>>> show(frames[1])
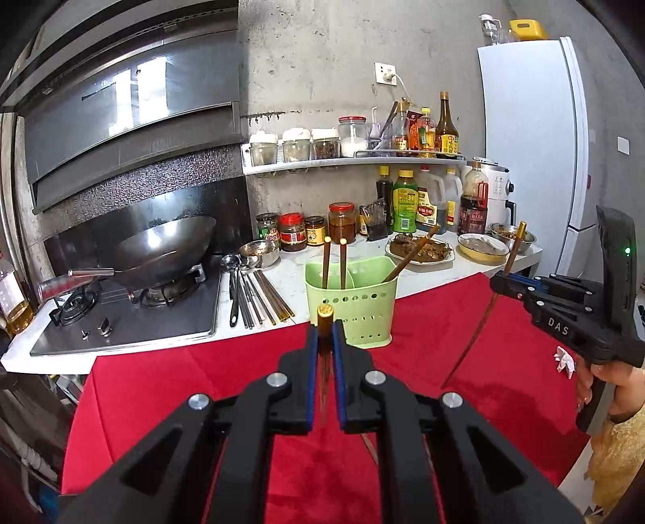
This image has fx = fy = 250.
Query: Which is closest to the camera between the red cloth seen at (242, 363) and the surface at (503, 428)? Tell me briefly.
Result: The surface at (503, 428), by the look of it.
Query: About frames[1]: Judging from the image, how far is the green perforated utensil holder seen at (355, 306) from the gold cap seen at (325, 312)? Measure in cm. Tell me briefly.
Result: Close to 26.3 cm.
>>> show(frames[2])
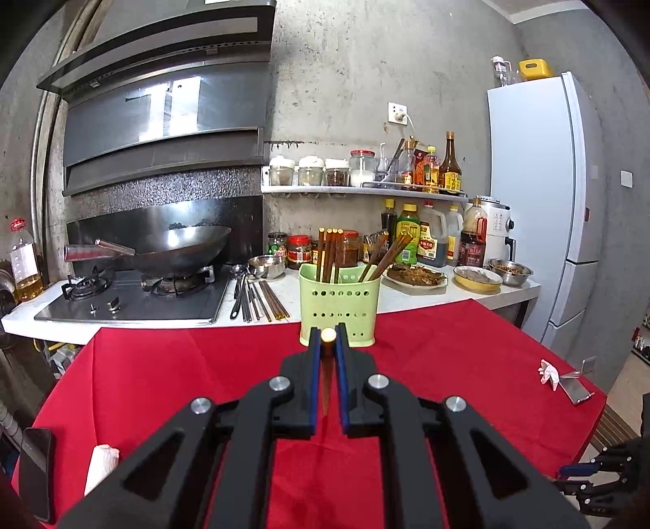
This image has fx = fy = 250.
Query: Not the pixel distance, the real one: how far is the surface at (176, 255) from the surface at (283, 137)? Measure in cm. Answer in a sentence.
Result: The distance is about 55.7 cm.
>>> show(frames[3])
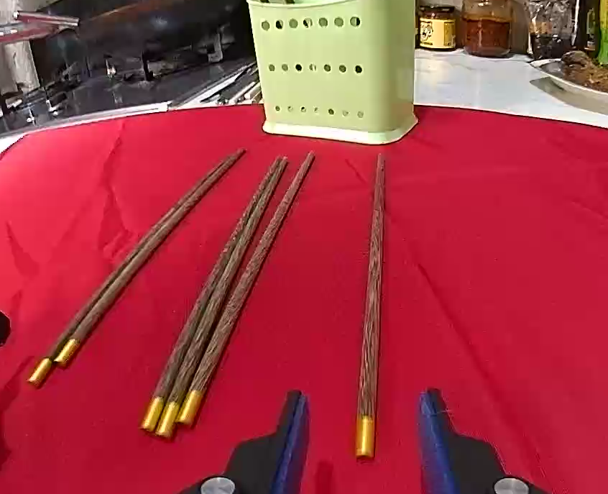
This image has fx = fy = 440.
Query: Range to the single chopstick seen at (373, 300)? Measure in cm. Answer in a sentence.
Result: The camera is 21.0 cm from the single chopstick seen at (373, 300).
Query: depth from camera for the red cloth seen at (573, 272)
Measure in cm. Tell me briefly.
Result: 21.2 cm.
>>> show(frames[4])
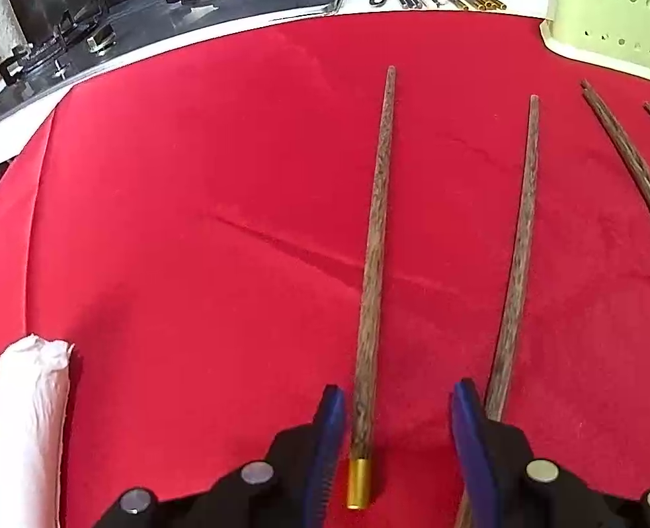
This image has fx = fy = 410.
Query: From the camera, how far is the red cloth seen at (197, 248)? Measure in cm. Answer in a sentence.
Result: Its depth is about 18.3 cm.
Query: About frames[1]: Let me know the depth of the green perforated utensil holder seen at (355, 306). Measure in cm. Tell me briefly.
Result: Approximately 36.7 cm.
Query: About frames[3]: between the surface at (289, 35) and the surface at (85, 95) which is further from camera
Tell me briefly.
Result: Farther: the surface at (85, 95)
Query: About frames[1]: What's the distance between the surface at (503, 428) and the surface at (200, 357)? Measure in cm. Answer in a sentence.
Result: My estimate is 50.9 cm.
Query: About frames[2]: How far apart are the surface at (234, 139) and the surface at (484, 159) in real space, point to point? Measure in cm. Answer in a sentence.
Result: My estimate is 114.7 cm.
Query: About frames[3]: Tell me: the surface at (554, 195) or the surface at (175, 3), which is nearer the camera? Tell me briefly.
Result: The surface at (554, 195).
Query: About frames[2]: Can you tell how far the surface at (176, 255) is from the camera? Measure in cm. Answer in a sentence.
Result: That's 51.8 cm.
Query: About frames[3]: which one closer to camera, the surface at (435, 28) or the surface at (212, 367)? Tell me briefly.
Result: The surface at (212, 367), by the look of it.
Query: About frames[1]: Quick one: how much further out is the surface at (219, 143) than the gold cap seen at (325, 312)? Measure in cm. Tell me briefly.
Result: Estimated 50.6 cm.
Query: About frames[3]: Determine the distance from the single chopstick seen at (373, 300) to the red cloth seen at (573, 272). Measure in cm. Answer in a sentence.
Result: It's about 11.6 cm.
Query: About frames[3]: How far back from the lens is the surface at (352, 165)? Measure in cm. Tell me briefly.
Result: Roughly 34.3 cm.
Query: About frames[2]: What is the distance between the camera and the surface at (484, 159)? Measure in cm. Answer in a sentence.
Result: It's about 97.8 cm away.
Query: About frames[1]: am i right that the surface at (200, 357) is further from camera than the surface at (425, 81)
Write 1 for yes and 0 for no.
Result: 0
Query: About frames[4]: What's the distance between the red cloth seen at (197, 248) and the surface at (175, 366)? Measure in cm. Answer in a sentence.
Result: It comes to 5.7 cm.
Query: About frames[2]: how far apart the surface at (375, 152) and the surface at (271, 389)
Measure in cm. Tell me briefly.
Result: Somewhere around 97.4 cm.
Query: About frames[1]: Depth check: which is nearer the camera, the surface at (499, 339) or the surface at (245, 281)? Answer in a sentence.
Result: That would be the surface at (499, 339).
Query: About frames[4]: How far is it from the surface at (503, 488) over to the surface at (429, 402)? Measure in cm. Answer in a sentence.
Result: I'd say 5.9 cm.
